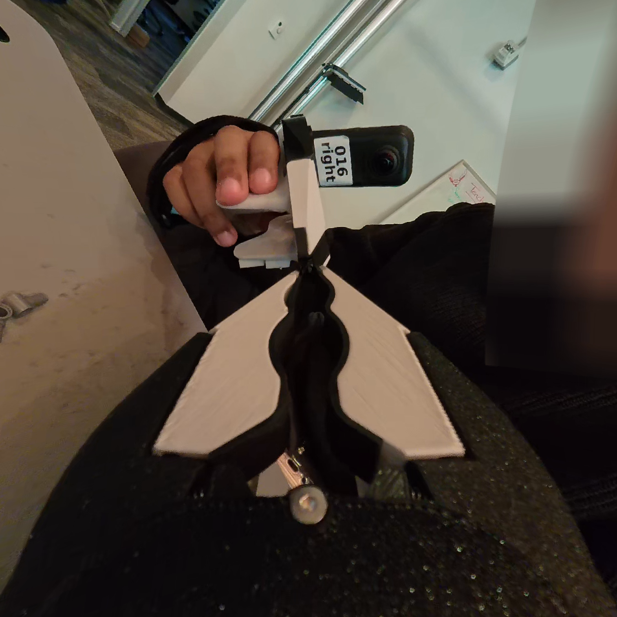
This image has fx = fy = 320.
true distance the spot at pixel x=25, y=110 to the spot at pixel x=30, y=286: 0.16 meters.
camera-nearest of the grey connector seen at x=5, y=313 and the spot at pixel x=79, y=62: The grey connector seen at x=5, y=313.
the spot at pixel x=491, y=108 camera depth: 2.30 meters.
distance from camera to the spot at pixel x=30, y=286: 0.15 meters.
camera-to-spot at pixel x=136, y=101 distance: 2.23 meters.
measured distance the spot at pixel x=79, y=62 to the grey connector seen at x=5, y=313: 2.62 meters.
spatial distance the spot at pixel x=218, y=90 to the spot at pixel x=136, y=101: 0.69 meters.
